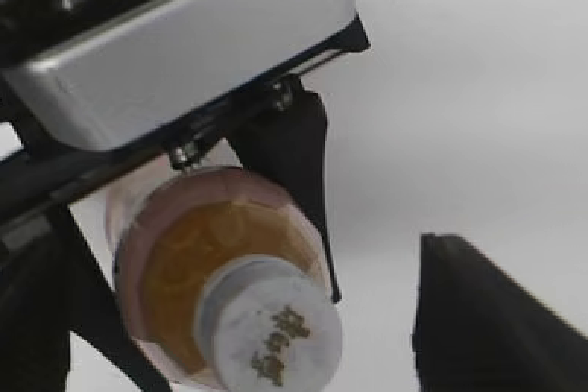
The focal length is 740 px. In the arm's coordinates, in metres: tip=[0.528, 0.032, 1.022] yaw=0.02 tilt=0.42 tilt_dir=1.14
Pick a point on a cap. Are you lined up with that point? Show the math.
Cap: pixel (268, 351)
Going straight down, the gripper lands at: (183, 214)
Error right in the picture ≈ 0.013 m
Error up in the picture ≈ -0.022 m
Picture right, in the arm's axes = (cos(yaw), sin(yaw)) = (cos(0.02), sin(0.02)) = (1.000, 0.020)
Picture up, in the arm's axes = (-sin(yaw), cos(yaw)) = (-0.020, 1.000)
Move = error right * picture right + error up * picture up = 0.013 * (1.000, 0.020) + (-0.022) * (-0.020, 1.000) = (0.013, -0.022) m
Target = tip + move = (0.528, 0.032) + (0.013, -0.022) = (0.541, 0.010) m
Length of the move = sqrt(0.013^2 + (-0.022)^2) = 0.026 m
Lined up (within 0.02 m)? 0.026 >= 0.02, so no
